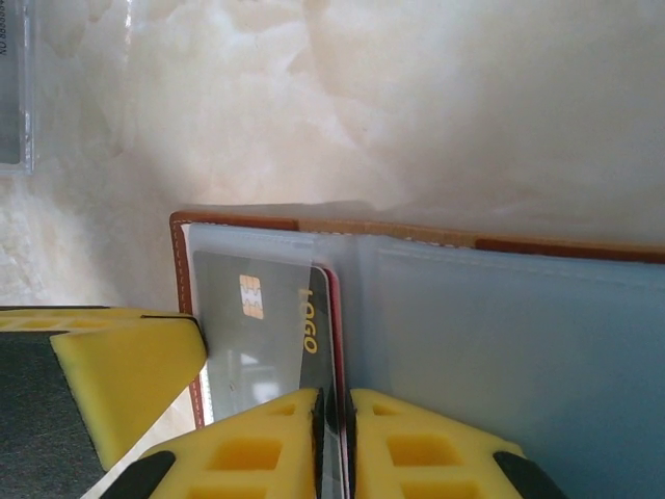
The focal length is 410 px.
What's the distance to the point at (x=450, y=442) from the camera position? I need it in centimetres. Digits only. 6.7
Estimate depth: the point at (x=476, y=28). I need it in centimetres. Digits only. 6.6
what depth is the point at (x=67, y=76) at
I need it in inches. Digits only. 6.3
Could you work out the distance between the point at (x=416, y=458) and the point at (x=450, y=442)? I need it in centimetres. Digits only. 0.8
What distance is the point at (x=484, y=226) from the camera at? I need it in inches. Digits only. 2.9
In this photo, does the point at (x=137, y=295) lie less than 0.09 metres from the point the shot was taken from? no
